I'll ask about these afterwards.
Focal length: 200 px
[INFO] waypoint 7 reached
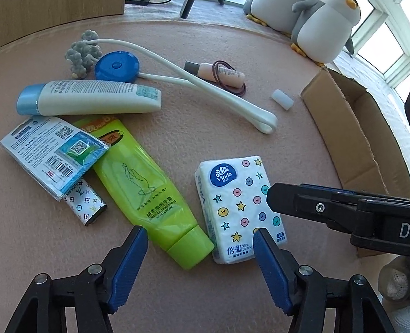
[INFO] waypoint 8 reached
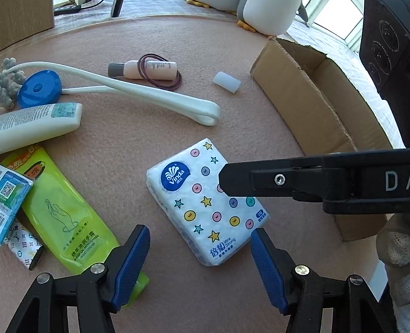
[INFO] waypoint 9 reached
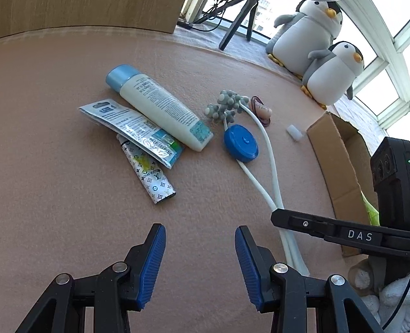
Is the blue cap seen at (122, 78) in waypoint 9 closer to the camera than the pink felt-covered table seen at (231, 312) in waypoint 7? no
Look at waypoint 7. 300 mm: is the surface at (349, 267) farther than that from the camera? no
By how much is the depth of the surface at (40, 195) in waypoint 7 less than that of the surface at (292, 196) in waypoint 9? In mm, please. 135 mm
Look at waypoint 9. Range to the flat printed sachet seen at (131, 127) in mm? roughly 177 mm
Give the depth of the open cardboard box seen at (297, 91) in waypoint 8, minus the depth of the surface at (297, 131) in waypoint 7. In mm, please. -40 mm
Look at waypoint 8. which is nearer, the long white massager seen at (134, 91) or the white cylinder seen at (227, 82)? the long white massager
